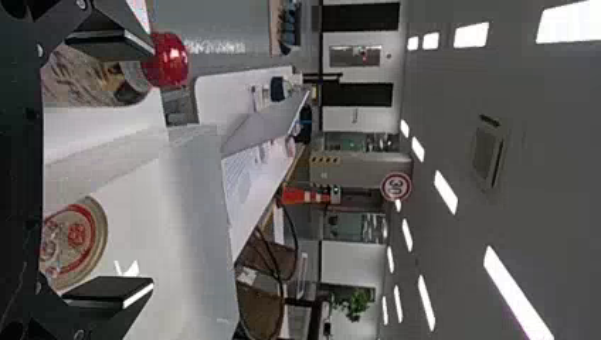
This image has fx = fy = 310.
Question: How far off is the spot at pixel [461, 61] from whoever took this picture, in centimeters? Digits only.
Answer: 479.6

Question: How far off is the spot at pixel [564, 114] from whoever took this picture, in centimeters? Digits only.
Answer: 238.9

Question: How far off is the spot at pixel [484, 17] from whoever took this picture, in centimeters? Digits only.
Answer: 401.1

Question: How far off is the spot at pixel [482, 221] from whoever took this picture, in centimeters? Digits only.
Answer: 375.2

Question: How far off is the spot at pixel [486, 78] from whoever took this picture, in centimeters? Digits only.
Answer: 383.3

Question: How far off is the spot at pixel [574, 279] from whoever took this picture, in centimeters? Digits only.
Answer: 221.2

